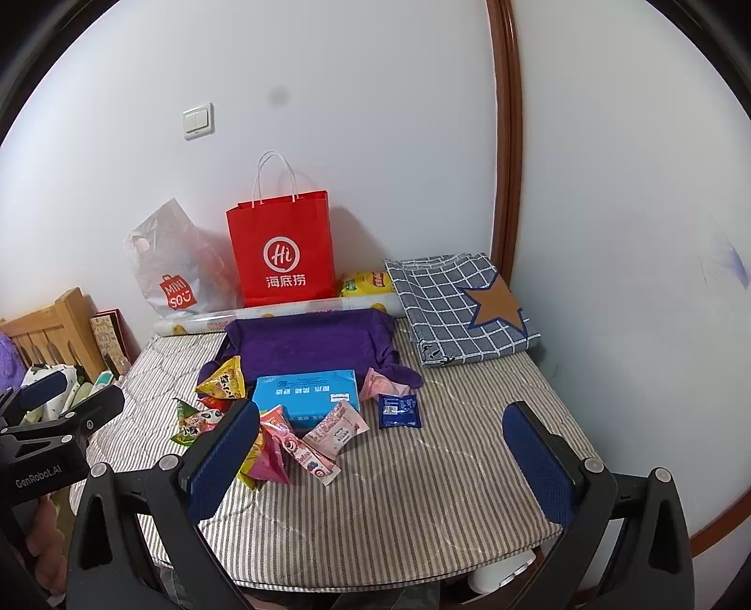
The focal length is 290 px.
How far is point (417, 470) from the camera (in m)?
0.342
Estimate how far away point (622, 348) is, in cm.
38.6
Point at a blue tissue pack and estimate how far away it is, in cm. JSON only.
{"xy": [306, 397], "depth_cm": 37.8}
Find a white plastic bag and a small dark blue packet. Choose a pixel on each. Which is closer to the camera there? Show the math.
White plastic bag: pixel (181, 274), depth ~ 53.9 cm
Small dark blue packet: pixel (394, 409), depth ~ 40.4 cm
Depths: 40.4 < 53.9
Closer: small dark blue packet
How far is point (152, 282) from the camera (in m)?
0.541
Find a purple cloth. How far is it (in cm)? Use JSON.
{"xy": [356, 337], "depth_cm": 58.3}
